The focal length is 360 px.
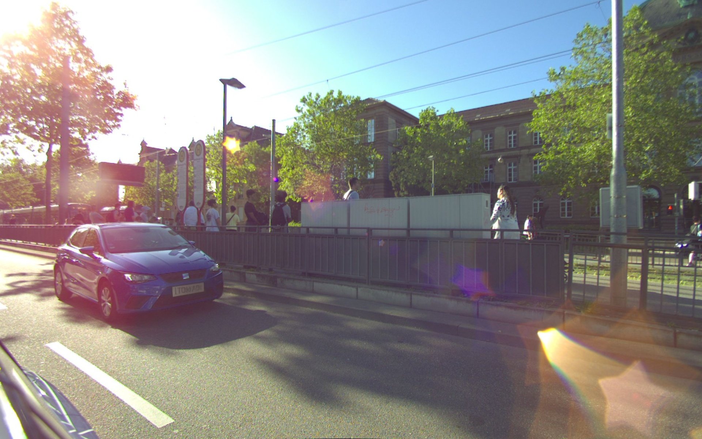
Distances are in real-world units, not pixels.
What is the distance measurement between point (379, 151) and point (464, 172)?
19.0 meters

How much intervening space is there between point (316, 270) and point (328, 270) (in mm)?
249

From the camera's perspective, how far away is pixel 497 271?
4.84 m

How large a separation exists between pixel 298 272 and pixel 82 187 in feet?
183

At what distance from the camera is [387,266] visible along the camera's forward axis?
5.79 meters

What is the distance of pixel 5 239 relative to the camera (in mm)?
22328

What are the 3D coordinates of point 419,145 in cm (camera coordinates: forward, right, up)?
(2903, 589, 562)

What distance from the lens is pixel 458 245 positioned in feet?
17.0

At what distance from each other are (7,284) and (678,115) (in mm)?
32218

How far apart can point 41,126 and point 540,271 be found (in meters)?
22.1

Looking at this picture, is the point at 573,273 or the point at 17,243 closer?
the point at 573,273

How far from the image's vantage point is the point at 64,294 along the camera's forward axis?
7.37 meters

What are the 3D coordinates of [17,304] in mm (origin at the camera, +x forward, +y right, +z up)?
(6644, -5971, -1524)

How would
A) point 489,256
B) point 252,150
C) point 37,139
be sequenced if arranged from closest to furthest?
point 489,256 → point 37,139 → point 252,150

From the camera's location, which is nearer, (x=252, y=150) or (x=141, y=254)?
(x=141, y=254)

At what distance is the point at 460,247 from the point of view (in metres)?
5.17

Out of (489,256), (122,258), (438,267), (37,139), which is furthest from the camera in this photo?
(37,139)

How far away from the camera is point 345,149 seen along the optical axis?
130 ft

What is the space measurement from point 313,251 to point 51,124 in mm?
17856

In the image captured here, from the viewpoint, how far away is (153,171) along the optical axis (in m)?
57.0

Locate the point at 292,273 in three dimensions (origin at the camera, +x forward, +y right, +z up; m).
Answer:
(7.39, -1.08, -1.09)

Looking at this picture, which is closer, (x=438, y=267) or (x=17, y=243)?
(x=438, y=267)

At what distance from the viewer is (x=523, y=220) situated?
629 cm
